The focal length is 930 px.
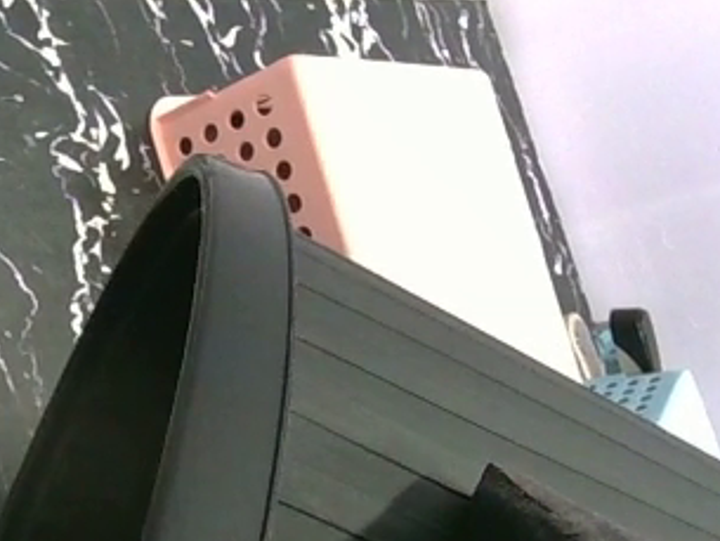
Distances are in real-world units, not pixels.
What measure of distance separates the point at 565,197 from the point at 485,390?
732 millimetres

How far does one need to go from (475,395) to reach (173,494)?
0.067 m

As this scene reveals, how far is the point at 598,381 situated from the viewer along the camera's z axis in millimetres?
752

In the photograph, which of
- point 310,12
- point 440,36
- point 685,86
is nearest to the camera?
point 310,12

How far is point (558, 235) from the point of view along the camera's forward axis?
0.823 metres

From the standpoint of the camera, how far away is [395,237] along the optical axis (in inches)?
16.57

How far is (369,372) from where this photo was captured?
150mm

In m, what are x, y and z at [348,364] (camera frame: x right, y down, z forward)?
(-0.002, 0.015, 0.147)

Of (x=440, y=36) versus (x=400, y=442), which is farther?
(x=440, y=36)

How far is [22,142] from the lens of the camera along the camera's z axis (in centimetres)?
36.7

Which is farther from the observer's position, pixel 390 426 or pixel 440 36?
pixel 440 36

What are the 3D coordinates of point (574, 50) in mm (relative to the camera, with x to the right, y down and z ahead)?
(179, -185, 855)

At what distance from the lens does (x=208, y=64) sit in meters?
0.485

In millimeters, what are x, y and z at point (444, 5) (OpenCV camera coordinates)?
(61, -200, 752)

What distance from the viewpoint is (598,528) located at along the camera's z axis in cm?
11.4

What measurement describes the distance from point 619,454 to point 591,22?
2.362 feet

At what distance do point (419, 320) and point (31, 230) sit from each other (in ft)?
0.790

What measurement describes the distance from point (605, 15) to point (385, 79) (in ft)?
1.475

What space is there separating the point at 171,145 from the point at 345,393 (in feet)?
1.014

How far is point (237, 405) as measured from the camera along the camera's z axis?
12.3cm

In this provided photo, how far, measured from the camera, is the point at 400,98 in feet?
1.493

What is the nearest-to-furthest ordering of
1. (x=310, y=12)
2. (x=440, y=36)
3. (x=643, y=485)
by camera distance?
(x=643, y=485) < (x=310, y=12) < (x=440, y=36)
